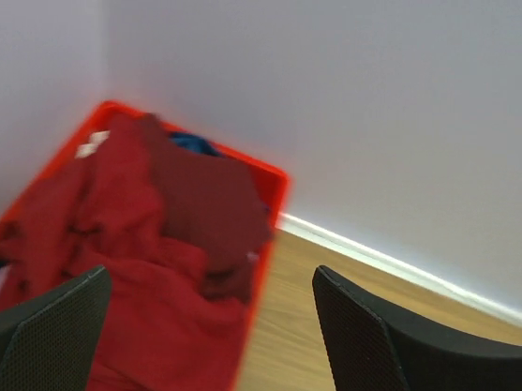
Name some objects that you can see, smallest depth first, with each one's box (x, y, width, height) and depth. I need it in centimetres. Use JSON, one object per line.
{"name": "dark maroon cloth", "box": [140, 115, 131, 187], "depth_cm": 39.4}
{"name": "blue cloth", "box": [170, 132, 53, 25], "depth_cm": 48.6}

